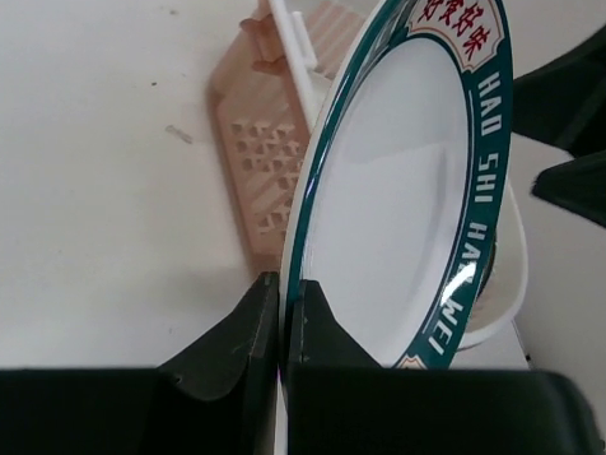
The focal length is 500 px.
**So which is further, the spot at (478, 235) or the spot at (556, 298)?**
The more distant is the spot at (556, 298).

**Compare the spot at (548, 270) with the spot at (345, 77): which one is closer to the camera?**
The closer one is the spot at (345, 77).

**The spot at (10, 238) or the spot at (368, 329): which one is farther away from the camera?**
That would be the spot at (10, 238).

